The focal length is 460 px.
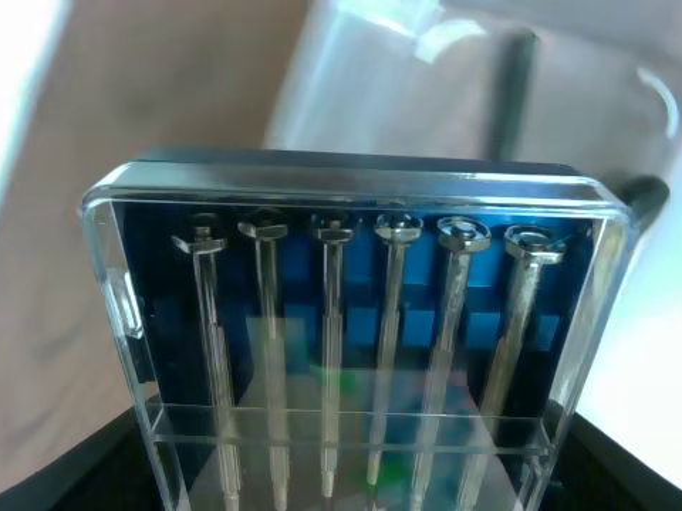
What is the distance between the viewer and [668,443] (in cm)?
23.9

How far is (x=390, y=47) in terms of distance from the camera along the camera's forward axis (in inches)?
10.81

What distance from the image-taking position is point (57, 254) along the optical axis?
35.6 centimetres

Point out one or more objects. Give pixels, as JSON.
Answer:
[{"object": "clear cover", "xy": [355, 284]}]

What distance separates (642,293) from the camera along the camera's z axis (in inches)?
9.47

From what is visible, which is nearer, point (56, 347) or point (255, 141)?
point (255, 141)

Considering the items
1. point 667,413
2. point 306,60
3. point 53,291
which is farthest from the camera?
point 53,291

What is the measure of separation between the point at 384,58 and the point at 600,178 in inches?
5.56

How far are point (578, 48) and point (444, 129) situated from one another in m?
0.083

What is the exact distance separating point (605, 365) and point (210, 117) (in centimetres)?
28.8

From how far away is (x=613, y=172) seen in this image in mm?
242

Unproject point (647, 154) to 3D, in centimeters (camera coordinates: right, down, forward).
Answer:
(16.3, -5.4, 23.8)

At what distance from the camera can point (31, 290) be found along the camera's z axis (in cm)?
36.4

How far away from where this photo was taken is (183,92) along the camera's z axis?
1.050ft

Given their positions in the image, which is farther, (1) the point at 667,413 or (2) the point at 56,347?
(2) the point at 56,347

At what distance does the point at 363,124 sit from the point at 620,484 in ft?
0.815

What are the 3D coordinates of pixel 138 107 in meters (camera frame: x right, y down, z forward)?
(-0.143, -0.105, 0.331)

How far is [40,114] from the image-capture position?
1.170 ft
